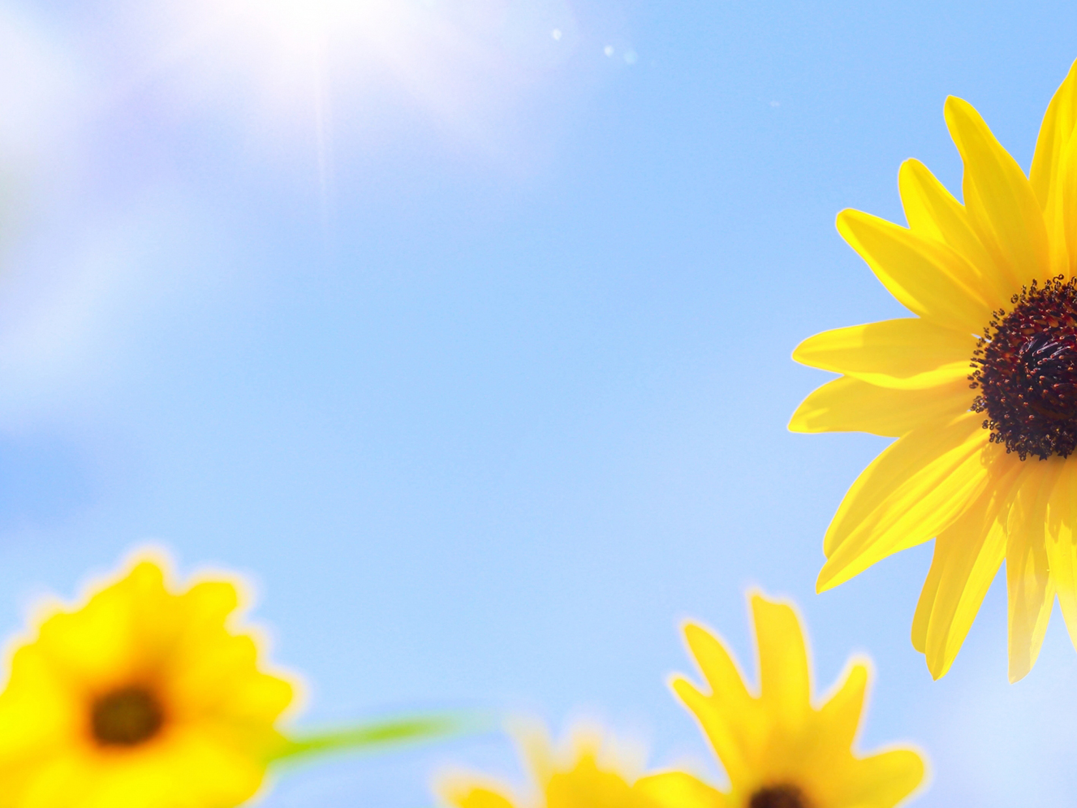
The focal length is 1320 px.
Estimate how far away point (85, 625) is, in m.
0.18
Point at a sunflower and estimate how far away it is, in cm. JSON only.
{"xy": [1048, 377], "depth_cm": 18.2}
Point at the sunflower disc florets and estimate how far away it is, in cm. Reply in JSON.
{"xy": [1050, 369], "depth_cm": 18.1}
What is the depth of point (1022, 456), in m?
0.19
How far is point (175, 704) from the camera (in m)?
0.19
